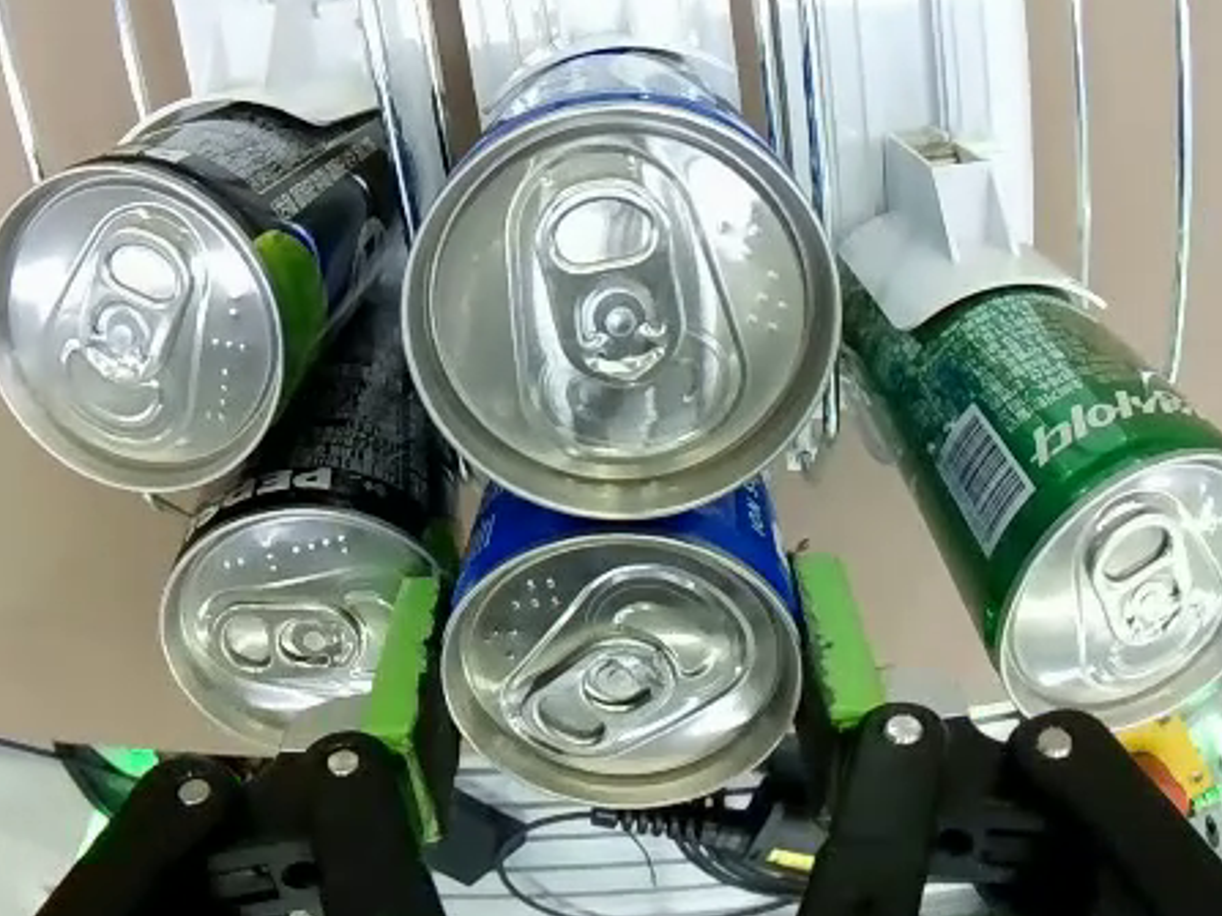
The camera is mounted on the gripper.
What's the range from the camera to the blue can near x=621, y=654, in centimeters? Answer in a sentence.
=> The blue can near x=621, y=654 sits 12.6 centimeters from the camera.
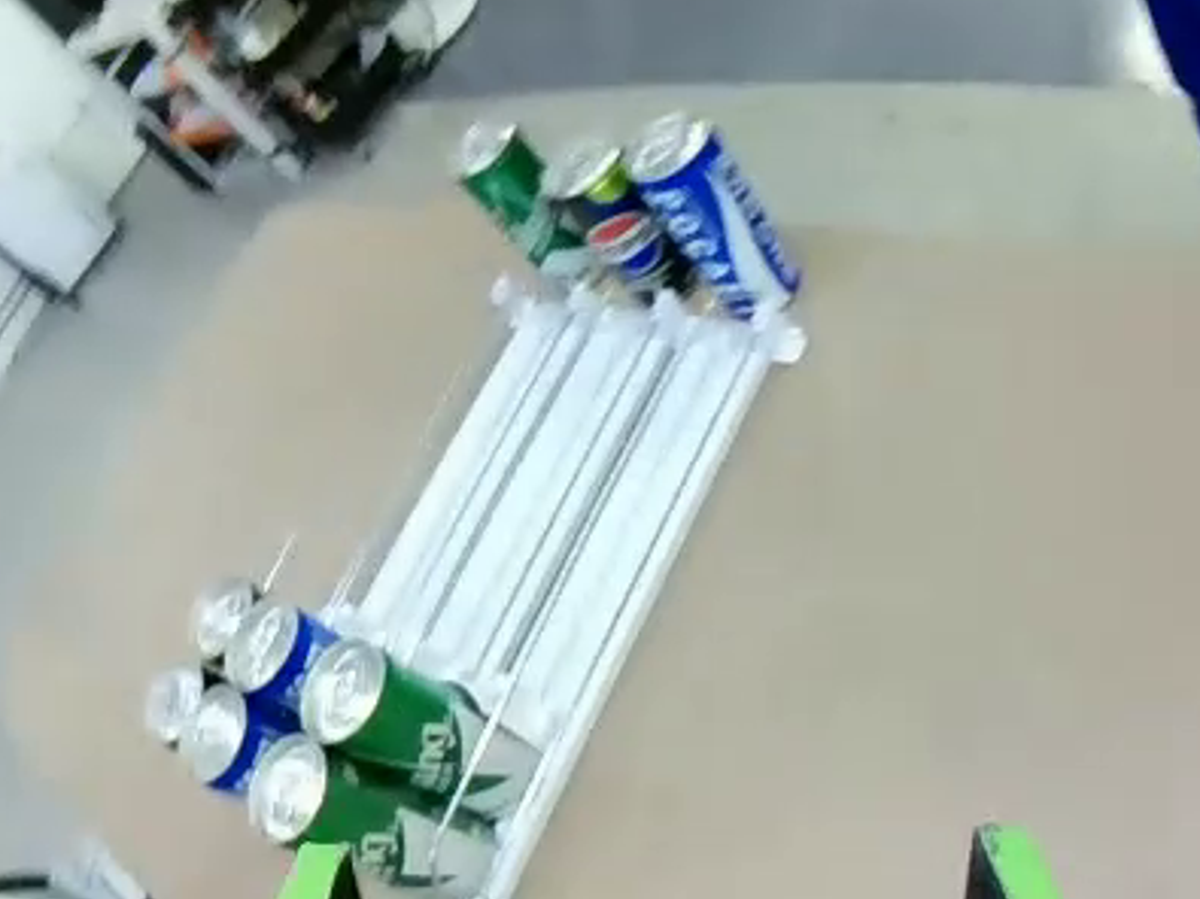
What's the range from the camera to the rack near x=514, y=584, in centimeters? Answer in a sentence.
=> The rack near x=514, y=584 sits 65.7 centimeters from the camera.
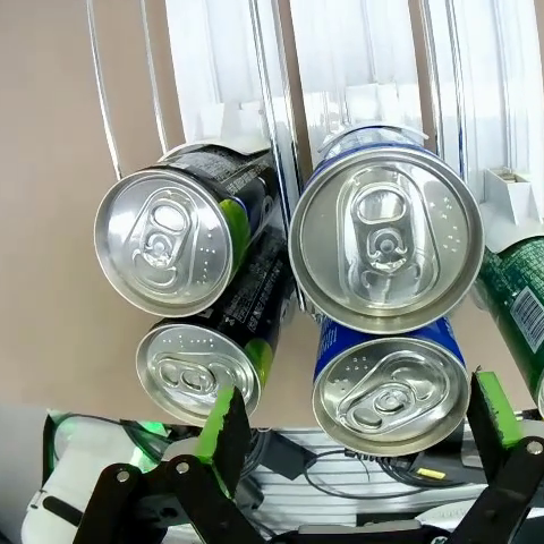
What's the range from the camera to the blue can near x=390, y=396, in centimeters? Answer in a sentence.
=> The blue can near x=390, y=396 sits 12.4 centimeters from the camera.
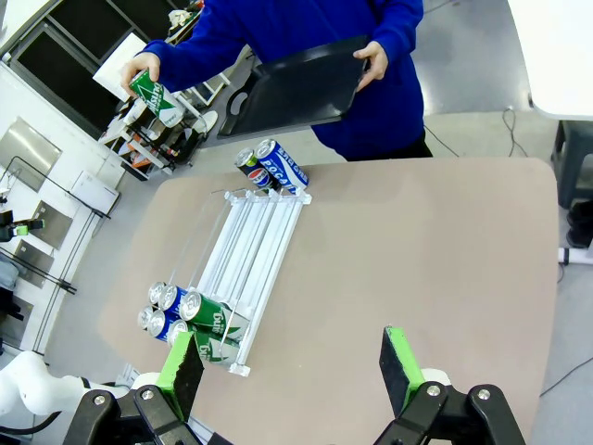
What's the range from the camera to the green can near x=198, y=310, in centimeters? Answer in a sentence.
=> The green can near x=198, y=310 sits 51.4 centimeters from the camera.
